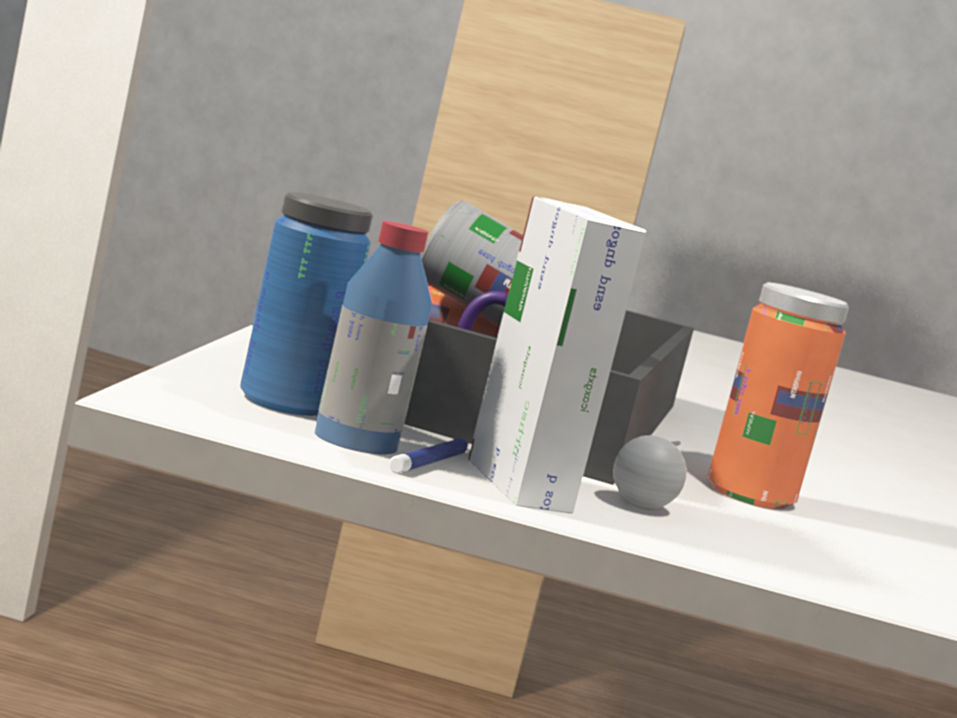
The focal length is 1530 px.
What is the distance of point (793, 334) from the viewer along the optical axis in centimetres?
105.9

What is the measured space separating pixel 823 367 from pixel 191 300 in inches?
131.28

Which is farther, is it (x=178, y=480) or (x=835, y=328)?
(x=178, y=480)

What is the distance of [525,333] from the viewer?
0.956 metres

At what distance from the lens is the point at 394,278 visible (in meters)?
0.952

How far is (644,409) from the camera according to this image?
3.673 ft

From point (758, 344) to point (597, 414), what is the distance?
19.5cm

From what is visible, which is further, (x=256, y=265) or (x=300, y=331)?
(x=256, y=265)

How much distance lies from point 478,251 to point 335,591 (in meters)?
1.435

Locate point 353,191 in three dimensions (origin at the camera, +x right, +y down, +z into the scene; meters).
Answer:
(-0.332, -0.446, 4.070)

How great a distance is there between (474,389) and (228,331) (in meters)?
3.230

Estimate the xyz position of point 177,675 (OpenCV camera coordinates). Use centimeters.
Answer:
(-45.5, 47.7, 230.9)

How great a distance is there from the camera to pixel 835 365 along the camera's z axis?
3.542ft

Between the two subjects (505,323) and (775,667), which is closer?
(505,323)

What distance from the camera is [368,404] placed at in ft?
3.148

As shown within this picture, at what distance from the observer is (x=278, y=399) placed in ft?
3.322

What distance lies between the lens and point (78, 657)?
228.6 centimetres

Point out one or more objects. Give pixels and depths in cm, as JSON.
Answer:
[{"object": "box", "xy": [554, 352], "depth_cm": 91.1}, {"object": "ball", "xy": [649, 472], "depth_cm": 97.4}]
